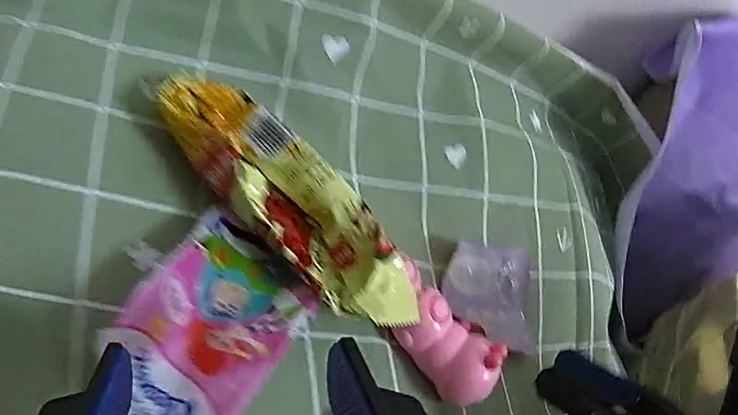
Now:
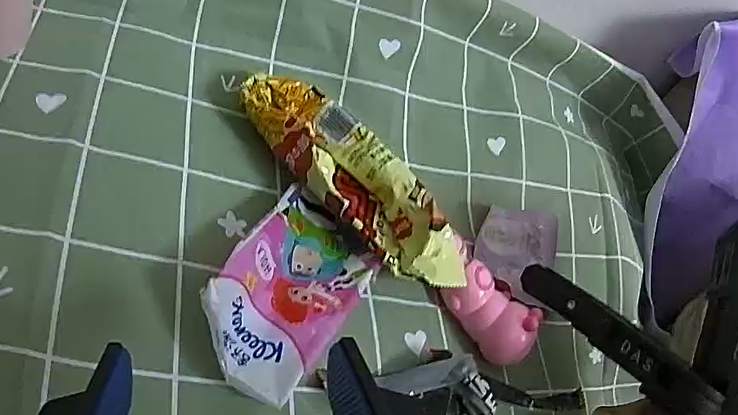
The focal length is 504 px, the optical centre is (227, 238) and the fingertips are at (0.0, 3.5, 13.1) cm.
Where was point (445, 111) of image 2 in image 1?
[398, 120]
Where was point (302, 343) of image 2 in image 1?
[220, 399]
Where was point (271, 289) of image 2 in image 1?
[184, 334]
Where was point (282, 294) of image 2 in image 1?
[197, 340]
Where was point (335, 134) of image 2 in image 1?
[268, 149]
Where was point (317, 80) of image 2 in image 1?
[252, 86]
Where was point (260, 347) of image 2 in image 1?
[169, 406]
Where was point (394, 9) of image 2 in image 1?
[342, 6]
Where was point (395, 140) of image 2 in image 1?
[341, 151]
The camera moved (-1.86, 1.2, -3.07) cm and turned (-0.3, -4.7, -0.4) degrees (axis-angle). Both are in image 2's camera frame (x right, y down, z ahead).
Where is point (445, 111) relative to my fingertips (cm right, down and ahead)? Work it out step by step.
Same point in image 1: (398, 120)
Lens distortion: too large to triangulate
Depth: about 31.7 cm
Right of the camera: about 15.1 cm
Down from the camera: about -8.8 cm
Offset = (right, down, depth) - fingertips = (15.1, -8.8, 31.7) - (0.0, 3.5, 13.1) = (15.1, -12.3, 18.6) cm
Between the fingers? no
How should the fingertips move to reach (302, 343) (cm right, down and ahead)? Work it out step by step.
Same point in image 1: (220, 399)
Lens distortion: small
With the camera's turn undone = (220, 399) rotated by (0.3, 4.7, 0.4) degrees = (260, 397)
Parallax in y = 397 - 343 = 54 px
Pixels from centre = 397 - 238 = 159 px
Depth = (focal length * move down - pixels from centre * move ahead) / parallax = (504 * 1.2 - 159 * (-3.07)) / 54 = (604.8 - (-488.13)) / 54 = 1092.93 / 54 = 20.2 cm
Right of the camera = (x - centre x) * depth / focal length = (302 - 227) * 20.2 / 504 = 3.0 cm
Down from the camera = (y - centre y) * depth / focal length = (343 - 238) * 20.2 / 504 = 4.2 cm
Offset = (right, down, depth) - fingertips = (3.0, 4.2, 20.2) - (0.0, 3.5, 13.1) = (3.0, 0.7, 7.1) cm
Between the fingers? no
